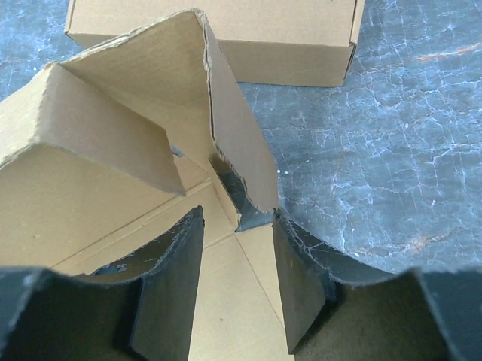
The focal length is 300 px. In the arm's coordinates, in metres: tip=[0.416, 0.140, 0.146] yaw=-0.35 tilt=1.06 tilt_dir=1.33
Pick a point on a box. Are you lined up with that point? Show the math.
Box: pixel (283, 41)
Spot straight below the gripper: (264, 221)
Error right in the image ~ 0.025 m
Error up in the image ~ 0.137 m
Image right, in the arm's axes = (cos(yaw), sin(yaw)) = (cos(-0.35), sin(-0.35)) = (0.939, -0.343)
Image up, in the arm's axes = (-sin(yaw), cos(yaw)) = (0.343, 0.939)
Move = error right * image right + error up * image up = 0.025 * (0.939, -0.343) + 0.137 * (0.343, 0.939) = (0.070, 0.120) m
New position = tip + move = (0.416, 0.140) + (0.070, 0.120) = (0.486, 0.260) m
Distance to move = sqrt(0.070**2 + 0.120**2) = 0.139 m
Lined up (within 0.02 m)? 0.139 >= 0.02, so no
